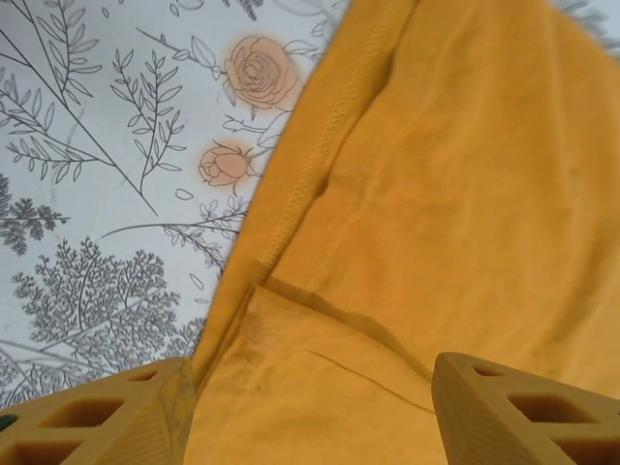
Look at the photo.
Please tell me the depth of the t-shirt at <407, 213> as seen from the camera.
18.9 cm
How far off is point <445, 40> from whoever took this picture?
16.7 cm
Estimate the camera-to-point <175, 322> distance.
17.0 cm
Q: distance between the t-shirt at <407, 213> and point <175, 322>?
12.1 cm
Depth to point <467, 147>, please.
18.9 cm
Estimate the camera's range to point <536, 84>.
18.8 cm
